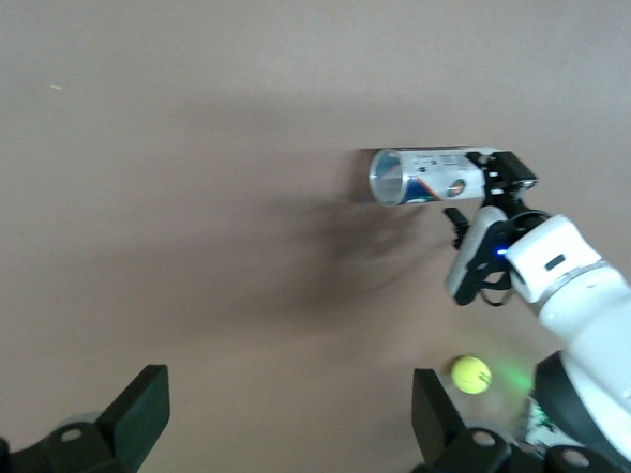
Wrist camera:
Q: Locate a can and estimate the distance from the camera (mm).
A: (425, 178), 480 mm
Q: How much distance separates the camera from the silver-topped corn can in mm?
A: Not in frame.
